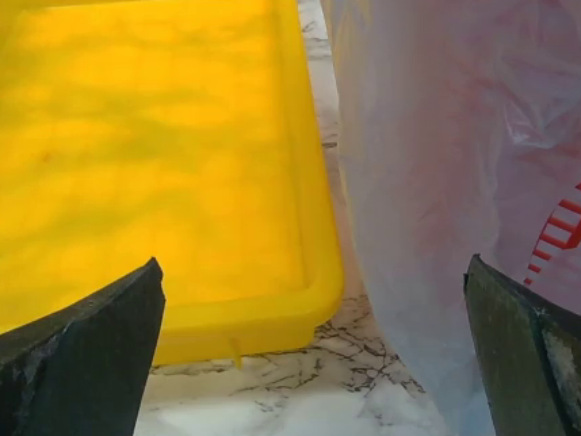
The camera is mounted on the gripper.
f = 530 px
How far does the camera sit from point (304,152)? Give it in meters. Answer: 0.26 meters
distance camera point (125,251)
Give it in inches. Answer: 12 inches
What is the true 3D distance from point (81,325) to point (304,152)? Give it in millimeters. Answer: 172 millimeters
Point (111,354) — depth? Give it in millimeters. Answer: 120 millimeters
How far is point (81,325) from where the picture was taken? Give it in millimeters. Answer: 108 millimeters
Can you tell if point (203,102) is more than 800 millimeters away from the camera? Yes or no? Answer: no
